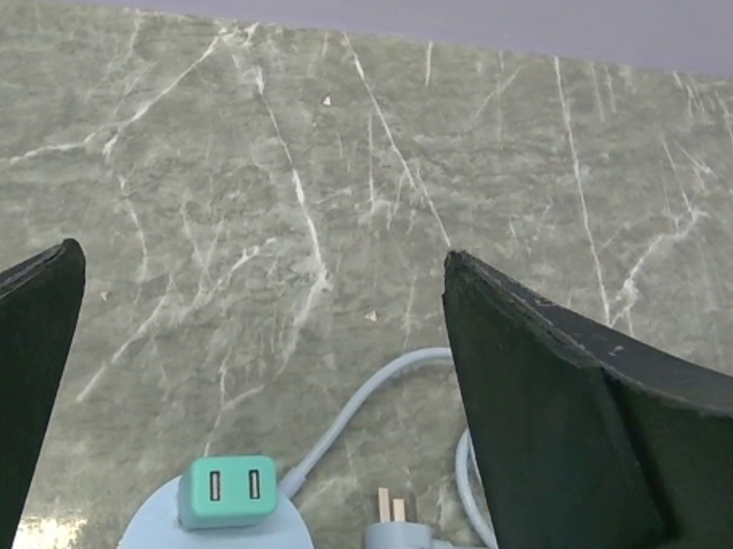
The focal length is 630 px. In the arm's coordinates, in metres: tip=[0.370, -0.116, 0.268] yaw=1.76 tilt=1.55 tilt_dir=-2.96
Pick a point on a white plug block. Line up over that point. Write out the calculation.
White plug block: pixel (153, 544)
Where the gripper would land: (161, 483)
Error right in the image: about 0.001 m
Error up in the image: about -0.028 m
Image right, in the arm's axes = (cos(yaw), sin(yaw)) = (cos(1.76), sin(1.76)) = (-0.188, 0.982)
Image up, in the arm's axes = (-sin(yaw), cos(yaw)) = (-0.982, -0.188)
Move = error right * image right + error up * image up = 0.001 * (-0.188, 0.982) + (-0.028) * (-0.982, -0.188) = (0.027, 0.006) m
New position = tip + move = (0.370, -0.116) + (0.027, 0.006) = (0.397, -0.110) m
Length of the move = sqrt(0.027^2 + 0.006^2) = 0.028 m
Lined up before the move (within 0.02 m)? 0.028 >= 0.02, so no
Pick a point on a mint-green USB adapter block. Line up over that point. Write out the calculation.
Mint-green USB adapter block: pixel (226, 490)
Where the gripper would land: (161, 483)
Error right in the image: about 0.026 m
Error up in the image: about -0.011 m
Image right, in the arm's axes = (cos(yaw), sin(yaw)) = (cos(1.76), sin(1.76)) = (-0.188, 0.982)
Image up, in the arm's axes = (-sin(yaw), cos(yaw)) = (-0.982, -0.188)
Move = error right * image right + error up * image up = 0.026 * (-0.188, 0.982) + (-0.011) * (-0.982, -0.188) = (0.006, 0.028) m
New position = tip + move = (0.370, -0.116) + (0.006, 0.028) = (0.376, -0.088) m
Length of the move = sqrt(0.006^2 + 0.028^2) = 0.029 m
Lined up before the move (within 0.02 m)? 0.029 >= 0.02, so no
